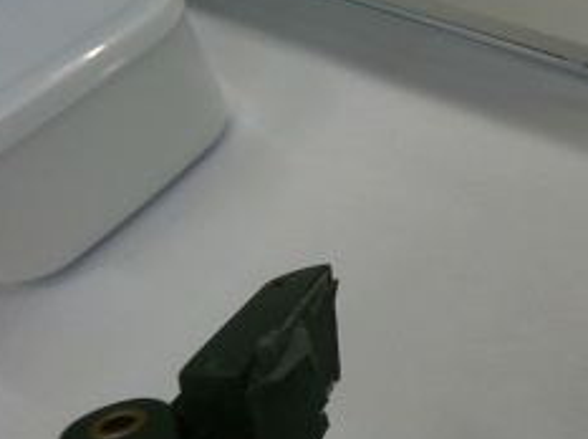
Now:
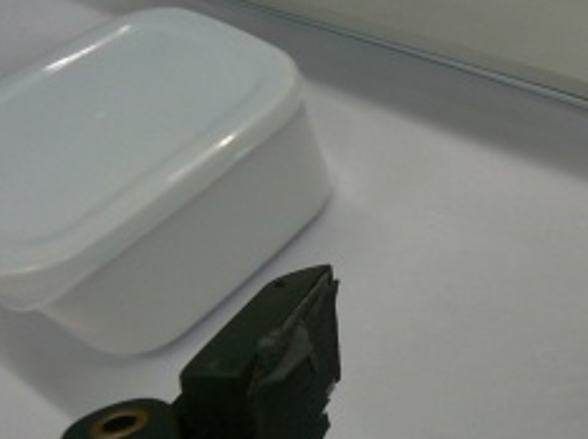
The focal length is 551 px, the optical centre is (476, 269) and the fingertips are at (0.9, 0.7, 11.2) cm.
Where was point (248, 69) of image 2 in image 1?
out of view
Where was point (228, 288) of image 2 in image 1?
[122, 220]
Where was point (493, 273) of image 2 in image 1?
[429, 223]
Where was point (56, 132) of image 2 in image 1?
out of view
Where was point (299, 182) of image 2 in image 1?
[192, 109]
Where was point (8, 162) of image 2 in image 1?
out of view
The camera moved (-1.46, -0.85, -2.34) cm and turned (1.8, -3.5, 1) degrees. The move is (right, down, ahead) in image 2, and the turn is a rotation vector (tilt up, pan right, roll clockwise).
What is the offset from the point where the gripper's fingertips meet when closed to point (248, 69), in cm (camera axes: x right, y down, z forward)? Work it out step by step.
In image 1: out of view, so can't triangulate
Estimated depth ≈ 20.0 cm
Right of the camera = (x - centre x) * depth / focal length = (248 - 476) * 20.0 / 551 = -8.3 cm
Down from the camera = (y - centre y) * depth / focal length = (69 - 269) * 20.0 / 551 = -7.3 cm
From the fingertips = (right, down, depth) - fingertips = (-8.3, -7.3, 20.0) - (0.9, 0.7, 11.2) = (-9.2, -8.0, 8.8) cm
Between the fingers? no
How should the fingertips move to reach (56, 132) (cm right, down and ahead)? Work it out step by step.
In image 1: out of view, so can't triangulate
Estimated depth ≈ 19.1 cm
Right of the camera = (x - centre x) * depth / focal length = (56 - 476) * 19.1 / 551 = -14.6 cm
Down from the camera = (y - centre y) * depth / focal length = (132 - 269) * 19.1 / 551 = -4.7 cm
From the fingertips = (right, down, depth) - fingertips = (-14.6, -4.7, 19.1) - (0.9, 0.7, 11.2) = (-15.5, -5.4, 7.9) cm
Between the fingers? no
